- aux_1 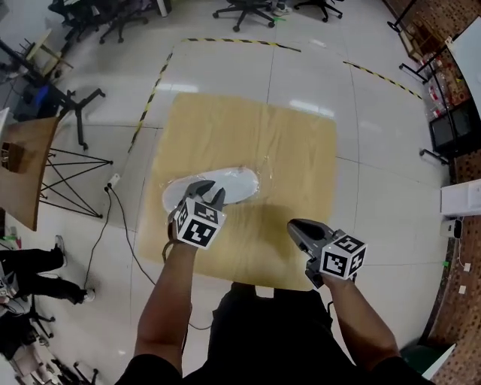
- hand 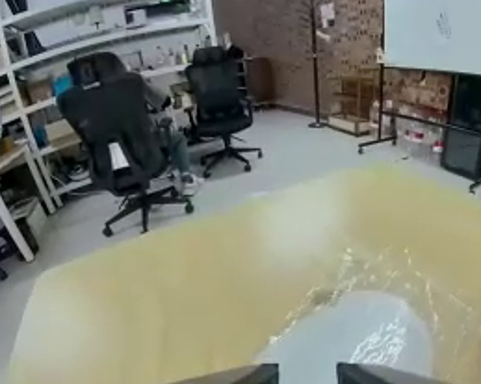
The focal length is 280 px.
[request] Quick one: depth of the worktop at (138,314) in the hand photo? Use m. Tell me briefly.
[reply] 0.26m.
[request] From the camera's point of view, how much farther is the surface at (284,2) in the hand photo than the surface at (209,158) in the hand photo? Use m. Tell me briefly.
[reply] Something like 1.26m.
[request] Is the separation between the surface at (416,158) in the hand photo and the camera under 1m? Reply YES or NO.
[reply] NO
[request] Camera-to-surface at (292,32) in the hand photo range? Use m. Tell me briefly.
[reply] 4.22m from the camera.
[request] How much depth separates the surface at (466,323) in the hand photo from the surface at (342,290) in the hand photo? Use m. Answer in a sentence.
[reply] The surface at (342,290) in the hand photo is 0.07m farther back.
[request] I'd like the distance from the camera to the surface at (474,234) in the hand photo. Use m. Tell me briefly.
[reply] Depth: 0.25m.
